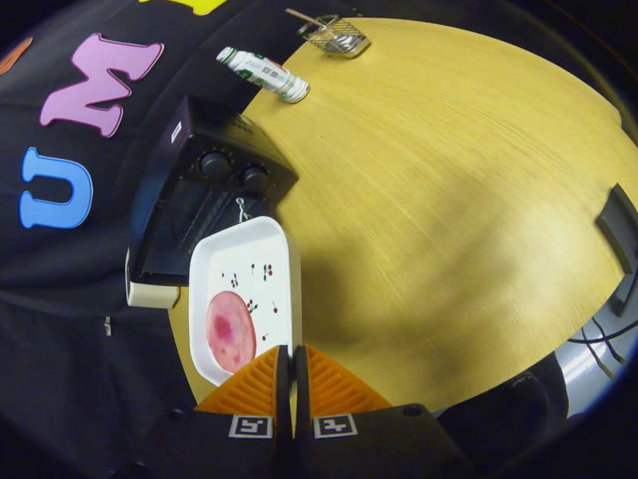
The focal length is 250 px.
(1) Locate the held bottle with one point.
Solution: can't see any held bottle
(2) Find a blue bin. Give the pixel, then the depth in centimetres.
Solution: not in frame
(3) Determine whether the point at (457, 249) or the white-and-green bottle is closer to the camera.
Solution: point at (457, 249)
